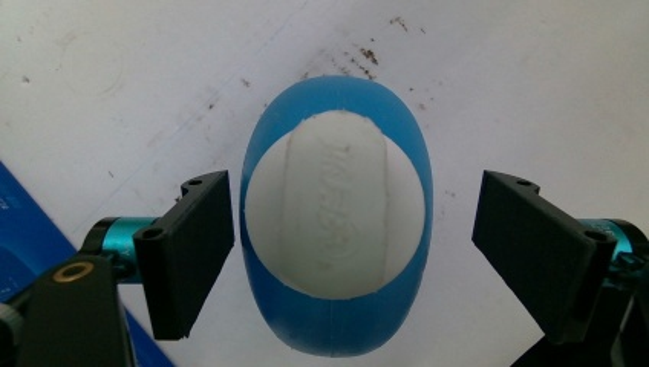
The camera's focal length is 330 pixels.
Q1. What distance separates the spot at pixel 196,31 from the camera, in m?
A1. About 0.25 meters from the camera.

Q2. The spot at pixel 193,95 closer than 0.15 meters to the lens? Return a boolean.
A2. false

